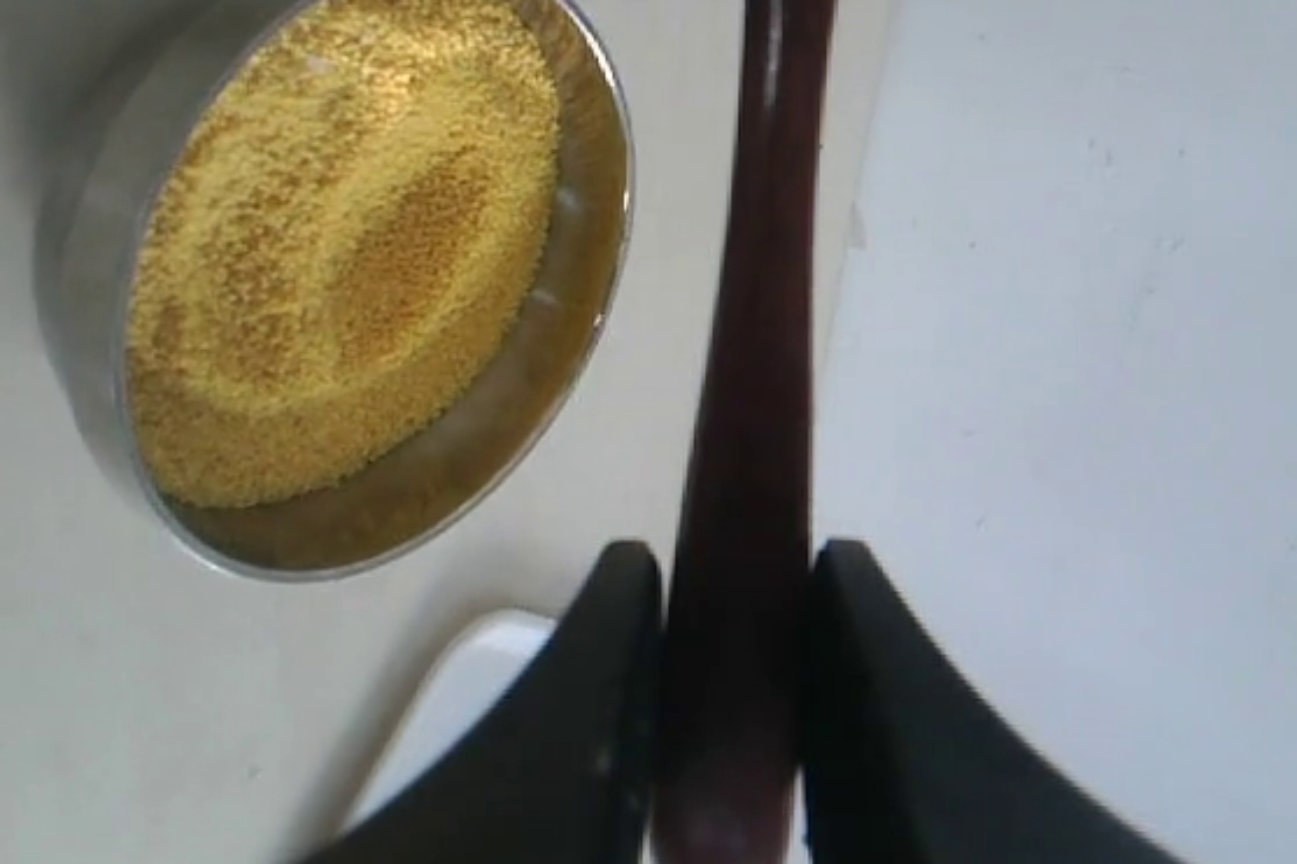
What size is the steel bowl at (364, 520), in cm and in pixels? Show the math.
Real size: about 13.3 cm
Edge pixels: (107, 471), (572, 5)
Size in pixels = sqrt((572 - 107)^2 + (471 - 5)^2) = 658 px
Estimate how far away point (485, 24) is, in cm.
25.8
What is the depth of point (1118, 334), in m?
0.520
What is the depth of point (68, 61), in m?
0.231
